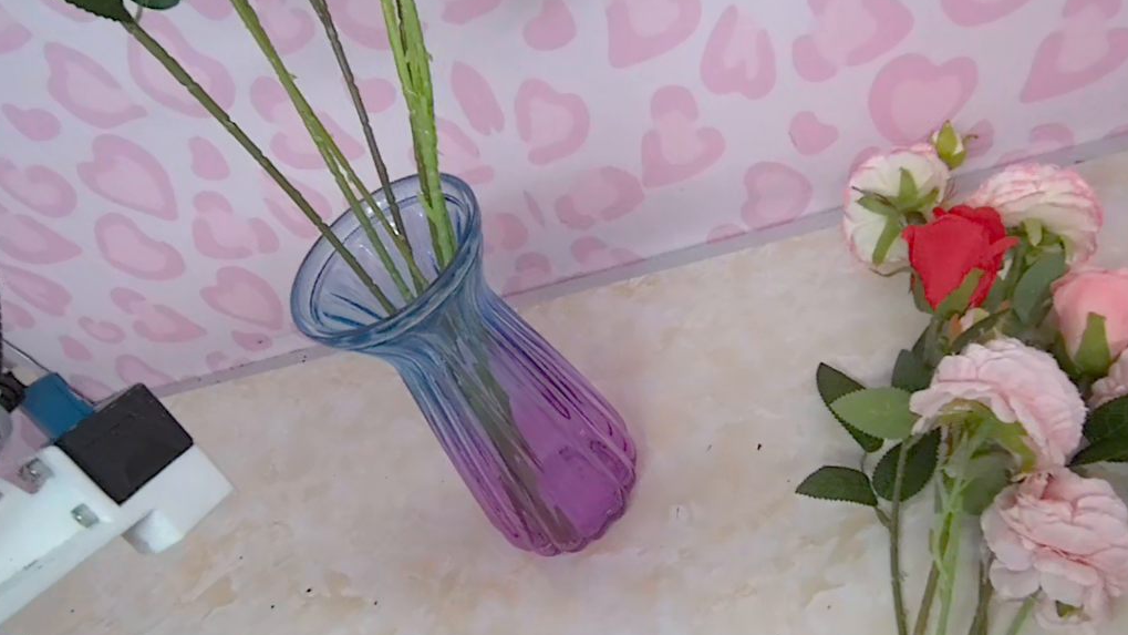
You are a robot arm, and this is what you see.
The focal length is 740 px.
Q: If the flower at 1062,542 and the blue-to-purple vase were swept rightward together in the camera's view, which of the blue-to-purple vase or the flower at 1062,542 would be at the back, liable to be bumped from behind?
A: the blue-to-purple vase
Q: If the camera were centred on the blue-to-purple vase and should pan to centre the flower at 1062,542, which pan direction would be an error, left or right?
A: left
